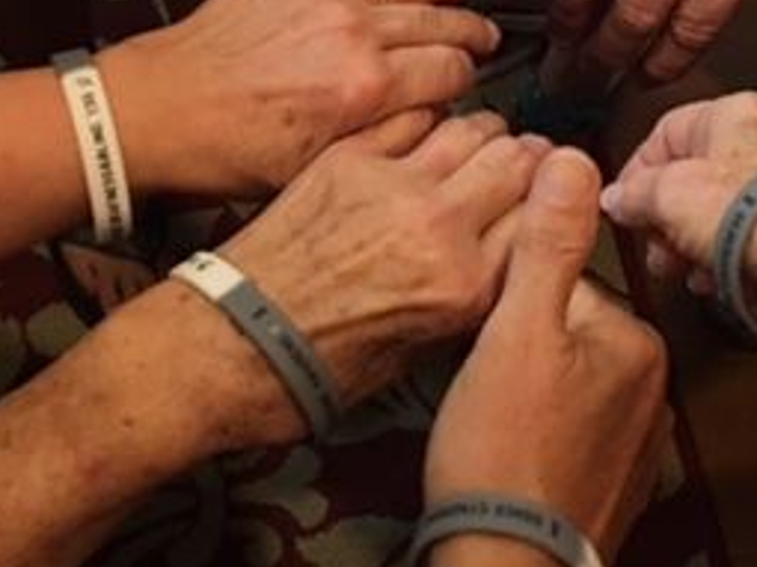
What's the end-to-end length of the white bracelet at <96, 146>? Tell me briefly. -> It comes to about 0.067 metres.
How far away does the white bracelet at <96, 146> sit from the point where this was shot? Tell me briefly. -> It's about 0.891 metres away.
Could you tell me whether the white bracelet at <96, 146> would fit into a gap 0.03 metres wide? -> Yes.
